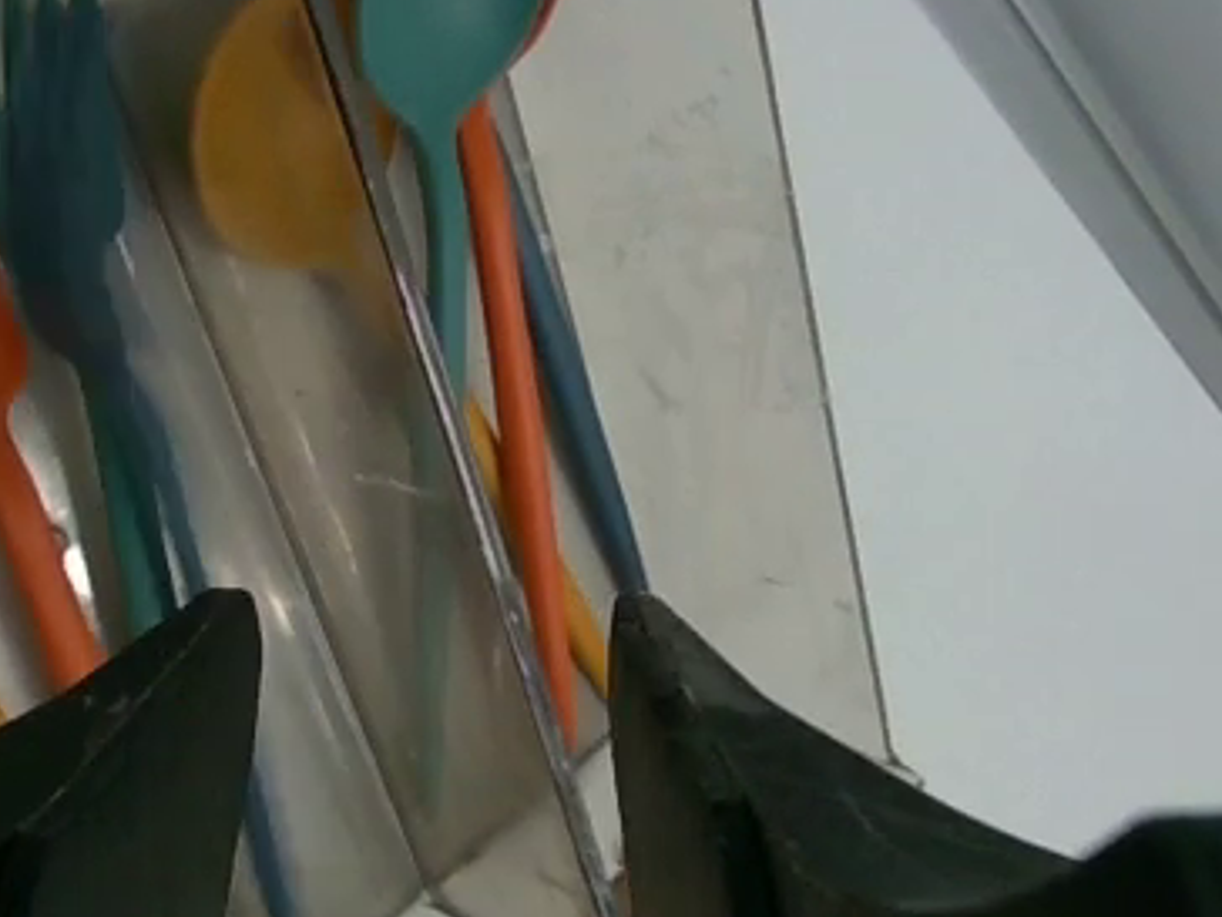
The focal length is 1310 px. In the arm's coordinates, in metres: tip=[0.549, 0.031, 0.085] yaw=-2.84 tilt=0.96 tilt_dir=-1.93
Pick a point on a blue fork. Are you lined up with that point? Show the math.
Blue fork: pixel (48, 156)
Going straight down, the gripper lands at: (122, 506)
Error right in the image ~ -0.010 m
Error up in the image ~ 0.052 m
Image right, in the arm's axes = (cos(yaw), sin(yaw)) = (cos(-2.84), sin(-2.84)) = (-0.955, -0.297)
Image up, in the arm's axes = (-sin(yaw), cos(yaw)) = (0.297, -0.955)
Move = error right * image right + error up * image up = -0.010 * (-0.955, -0.297) + 0.052 * (0.297, -0.955) = (0.025, -0.047) m
Target = tip + move = (0.549, 0.031) + (0.025, -0.047) = (0.574, -0.016) m
Distance to move = sqrt(0.025**2 + (-0.047)**2) = 0.053 m
Lined up (within 0.02 m)? 0.053 >= 0.02, so no
